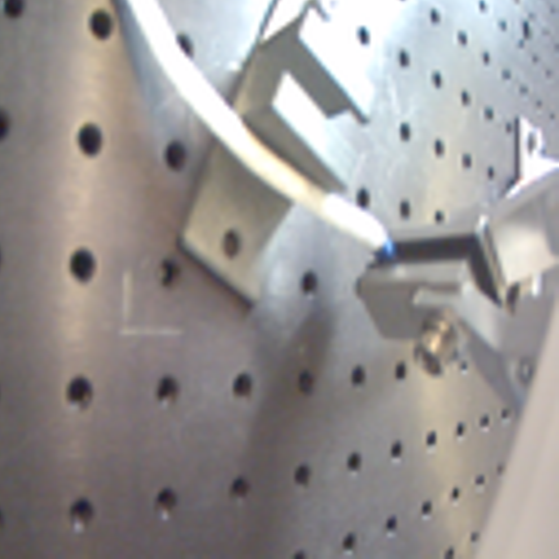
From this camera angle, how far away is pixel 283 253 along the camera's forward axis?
5.63 inches

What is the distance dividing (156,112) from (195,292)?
38 mm

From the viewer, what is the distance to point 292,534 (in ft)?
0.48

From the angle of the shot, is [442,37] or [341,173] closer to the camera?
[341,173]

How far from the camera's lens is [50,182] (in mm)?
102

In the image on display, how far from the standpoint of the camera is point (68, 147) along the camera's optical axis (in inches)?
4.10

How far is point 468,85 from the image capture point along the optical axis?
20.8 cm

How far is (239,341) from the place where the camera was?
0.13 m

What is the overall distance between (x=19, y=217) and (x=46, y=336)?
0.073 ft

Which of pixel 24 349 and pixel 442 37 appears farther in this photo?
pixel 442 37

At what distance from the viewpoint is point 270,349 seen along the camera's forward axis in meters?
0.14

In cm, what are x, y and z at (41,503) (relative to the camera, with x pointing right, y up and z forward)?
(-5.9, -4.2, 10.0)

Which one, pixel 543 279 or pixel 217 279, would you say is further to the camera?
pixel 543 279

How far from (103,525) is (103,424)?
2.1 centimetres

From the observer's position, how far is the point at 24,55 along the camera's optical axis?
9.6cm

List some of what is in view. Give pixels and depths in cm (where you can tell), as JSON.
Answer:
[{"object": "fixture clip", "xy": [305, 143], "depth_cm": 11.3}, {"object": "cable", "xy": [239, 134]}]

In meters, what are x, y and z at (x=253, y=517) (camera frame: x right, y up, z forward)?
(-0.008, -0.055, 0.137)

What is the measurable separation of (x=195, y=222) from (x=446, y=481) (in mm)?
150
